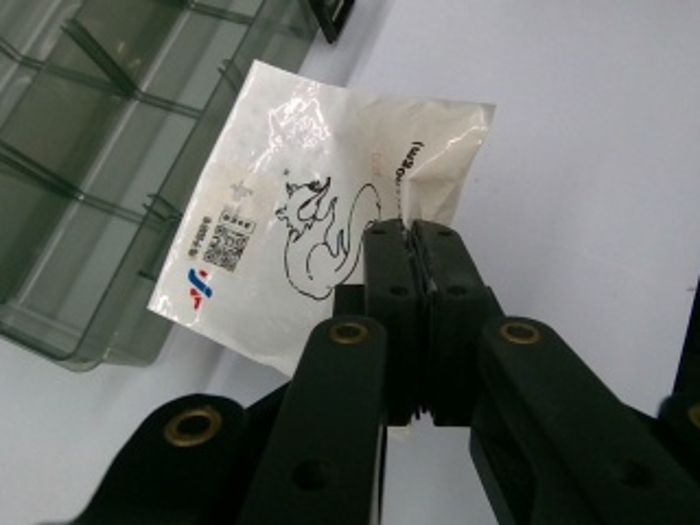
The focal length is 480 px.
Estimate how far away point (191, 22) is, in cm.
20.4
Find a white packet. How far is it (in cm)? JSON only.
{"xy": [320, 224], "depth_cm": 10.9}
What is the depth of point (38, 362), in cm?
16.8
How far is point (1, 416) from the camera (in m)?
0.164
